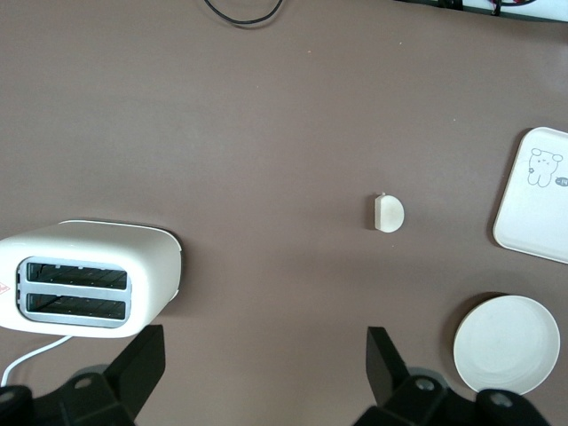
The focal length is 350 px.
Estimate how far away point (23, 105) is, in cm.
56.4
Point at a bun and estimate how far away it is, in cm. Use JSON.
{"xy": [388, 213], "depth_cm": 57.4}
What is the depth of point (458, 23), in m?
0.581
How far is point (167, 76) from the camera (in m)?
0.569
